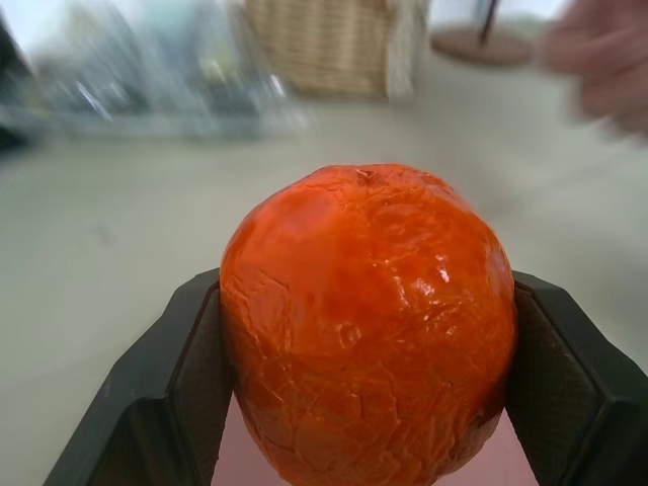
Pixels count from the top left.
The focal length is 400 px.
From the camera's point of view, which is nearer: point (453, 464) or point (244, 141)? Answer in a sentence. Comparing point (453, 464) with point (244, 141), the nearer to the camera is point (453, 464).
How far is point (272, 450) from where the picture was taken? Answer in a sentence. Point (272, 450) appears at a camera distance of 74 mm.
If I'm looking through this camera, how far away is point (469, 229)? Answer in a sentence. The distance from the camera to point (469, 229) comes out to 73 mm.
I need to know if point (455, 316) is closer than 40 mm to the camera. No
In the actual world, point (272, 450) is how far from point (455, 316)? Answer in a sentence. distance from point (272, 450) to point (455, 316) is roughly 42 mm
Give the depth of point (337, 222) relative to the camera. Answer in a sentence. The estimated depth of point (337, 222) from the camera is 68 mm.
